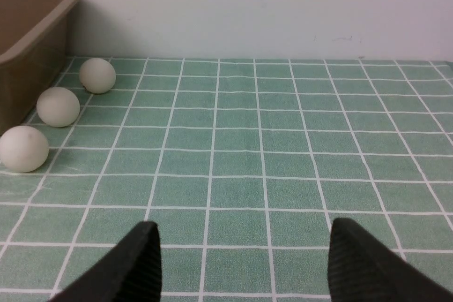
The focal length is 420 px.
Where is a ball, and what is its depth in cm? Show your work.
Pixel: (22, 143)
Edge pixels: (22, 125), (22, 172)
Apparent size = 172 - 125 = 47 px
Real size ≈ 4.0 cm
Depth = focal length · real size / apparent size = 420 · 4.0 / 47 = 35.7 cm
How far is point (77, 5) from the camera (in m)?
0.55
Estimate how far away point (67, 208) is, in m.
0.34
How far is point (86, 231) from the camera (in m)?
0.32
